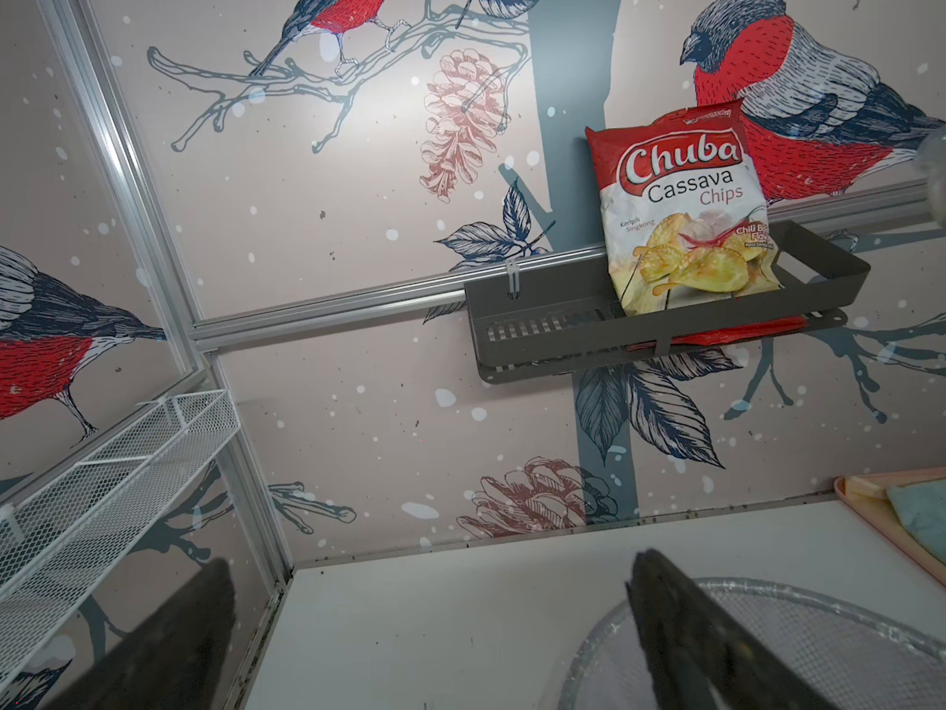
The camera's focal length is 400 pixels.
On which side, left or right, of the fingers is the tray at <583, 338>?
right
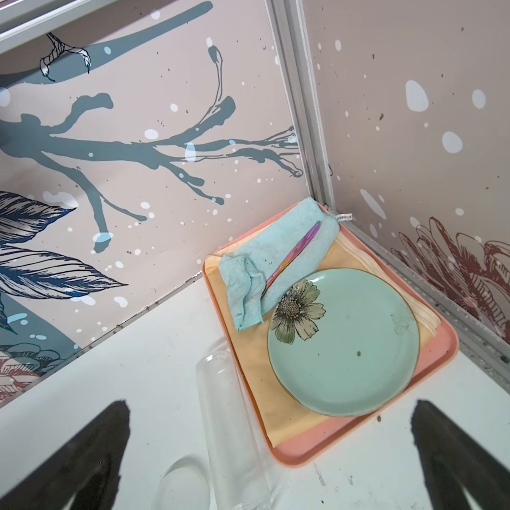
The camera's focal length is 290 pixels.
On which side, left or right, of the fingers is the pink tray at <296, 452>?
right
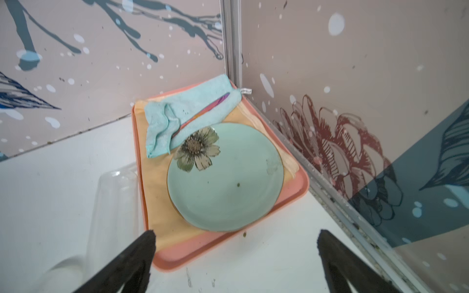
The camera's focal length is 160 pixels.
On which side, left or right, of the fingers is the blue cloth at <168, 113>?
left
